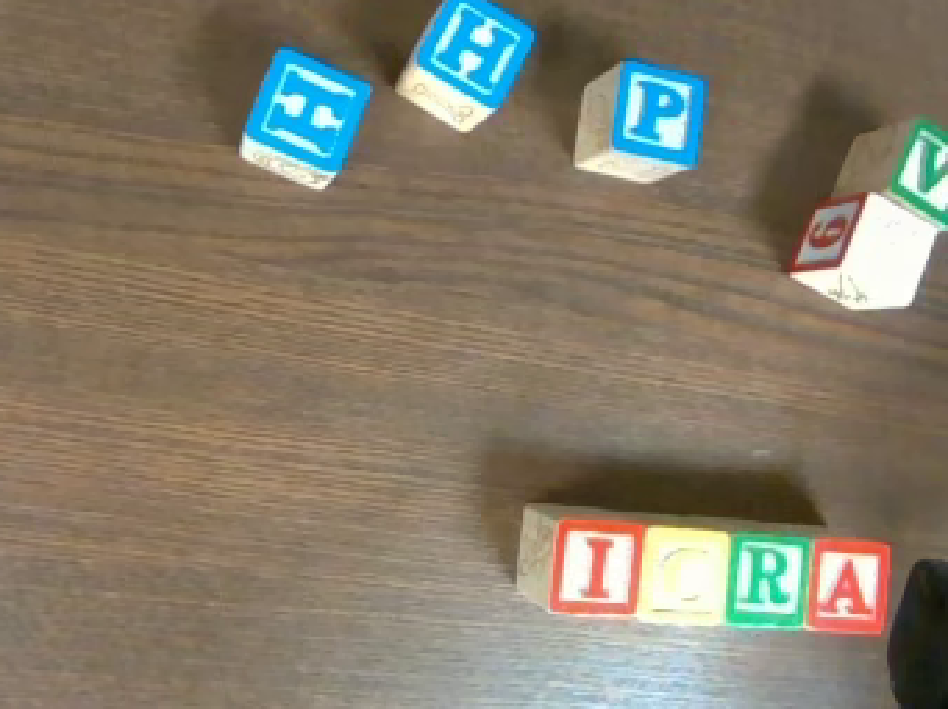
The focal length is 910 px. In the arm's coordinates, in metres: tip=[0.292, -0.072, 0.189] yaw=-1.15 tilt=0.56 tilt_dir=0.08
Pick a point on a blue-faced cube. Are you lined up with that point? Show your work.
Blue-faced cube: at (301, 129)
Spot straight below the gripper: (260, 462)
Error right in the image: about 0.008 m
Error up in the image: about 0.101 m
Image right, in the arm's axes = (cos(yaw), sin(yaw)) = (cos(-1.15), sin(-1.15)) = (0.408, -0.913)
Image up, in the arm's axes = (-sin(yaw), cos(yaw)) = (0.913, 0.408)
Move = error right * image right + error up * image up = 0.008 * (0.408, -0.913) + 0.101 * (0.913, 0.408) = (0.095, 0.034) m
Goal = tip + move = (0.292, -0.072) + (0.095, 0.034) = (0.387, -0.038) m
Length of the move = sqrt(0.095^2 + 0.034^2) = 0.101 m
Lined up (within 0.02 m)? 0.101 >= 0.02, so no
